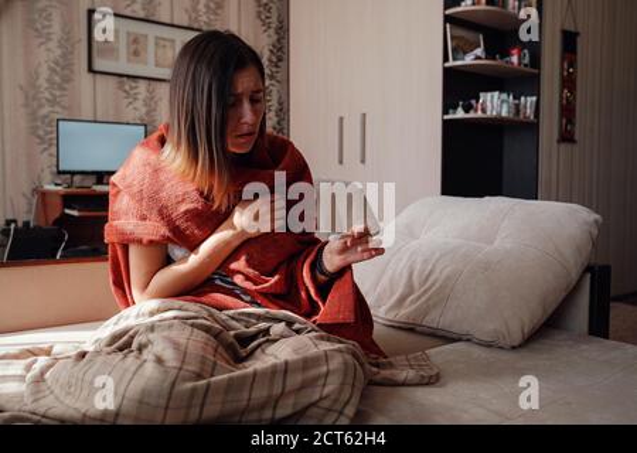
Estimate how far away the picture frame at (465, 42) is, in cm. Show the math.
Opposite edges: (446, 43), (484, 42)
Actual size ≈ 20.2 cm
Size in the image = √((484 - 446)² + (43 - 42)²) = 38 px
Focal length ≈ 610 px
Depth = focal length × actual size / size in the image = 610 × 20.2 / 38 = 324.3 cm
